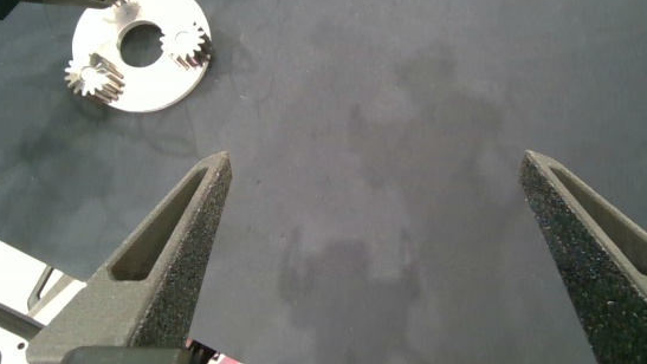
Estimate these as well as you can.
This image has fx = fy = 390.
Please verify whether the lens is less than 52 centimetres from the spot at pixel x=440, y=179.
Yep
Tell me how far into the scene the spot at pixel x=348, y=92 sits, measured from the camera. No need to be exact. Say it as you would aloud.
Thirty-eight centimetres
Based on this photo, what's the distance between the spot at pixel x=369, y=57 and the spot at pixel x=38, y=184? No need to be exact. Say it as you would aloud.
Thirty-five centimetres
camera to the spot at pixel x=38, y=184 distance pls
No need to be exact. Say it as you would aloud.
Thirty-nine centimetres
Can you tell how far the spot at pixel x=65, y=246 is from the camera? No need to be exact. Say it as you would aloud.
Thirty-eight centimetres
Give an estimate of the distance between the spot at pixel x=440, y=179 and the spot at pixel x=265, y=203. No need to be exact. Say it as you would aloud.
Seventeen centimetres
